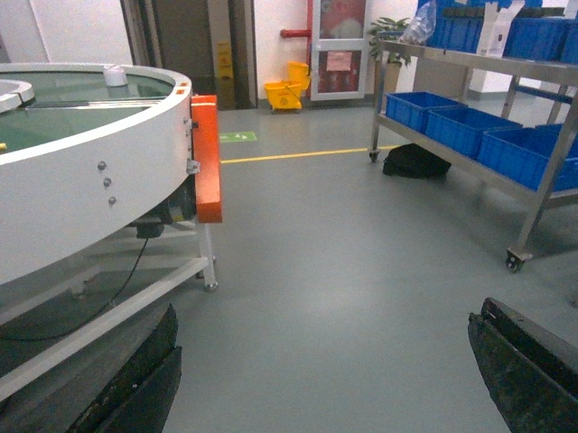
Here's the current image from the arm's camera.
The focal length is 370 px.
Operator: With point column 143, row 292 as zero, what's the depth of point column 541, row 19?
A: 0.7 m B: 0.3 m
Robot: B
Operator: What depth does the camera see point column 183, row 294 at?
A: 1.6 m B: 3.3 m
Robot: A
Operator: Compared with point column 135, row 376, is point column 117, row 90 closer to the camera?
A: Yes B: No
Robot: B
